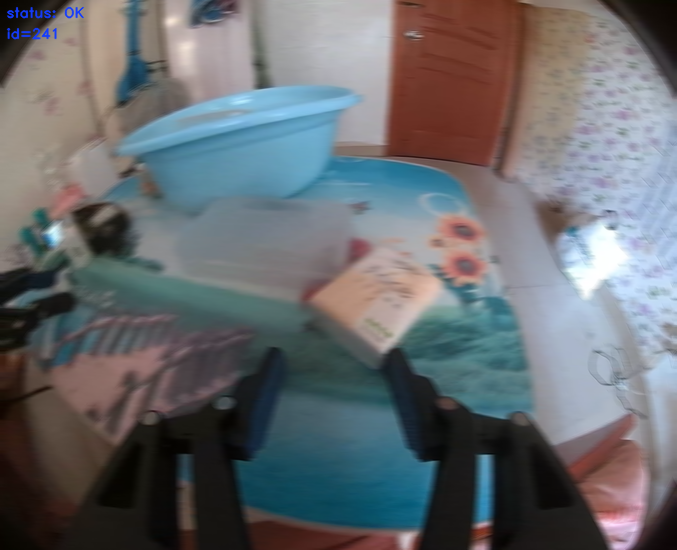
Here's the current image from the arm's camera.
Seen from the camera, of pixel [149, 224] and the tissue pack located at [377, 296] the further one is pixel [149, 224].
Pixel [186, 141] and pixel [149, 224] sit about 4.9 inches from each other.
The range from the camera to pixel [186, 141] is 4.6 inches.
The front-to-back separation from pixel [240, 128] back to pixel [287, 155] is 1.6 inches.
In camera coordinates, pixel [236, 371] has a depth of 4.4 inches.
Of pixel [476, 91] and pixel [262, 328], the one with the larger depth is pixel [476, 91].
